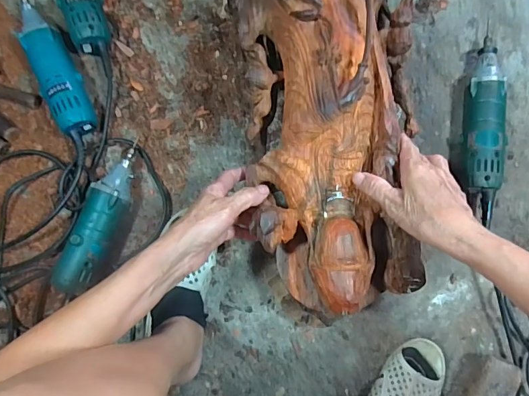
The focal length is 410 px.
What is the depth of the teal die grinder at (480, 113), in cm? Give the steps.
Opposite edges: (488, 23), (487, 228)
Actual size: about 28.0 cm
Size in pixels = sqrt((488 - 487)^2 + (228 - 23)^2) = 205 px
Depth = focal length * actual size / size in pixels = 410 * 28.0 / 205 = 56.0 cm
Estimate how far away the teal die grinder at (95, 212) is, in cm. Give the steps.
Opposite edges: (135, 142), (67, 296)
Actual size: about 23.1 cm
Size in pixels = sqrt((135 - 67)^2 + (296 - 142)^2) = 168 px
Depth = focal length * actual size / size in pixels = 410 * 23.1 / 168 = 56.4 cm
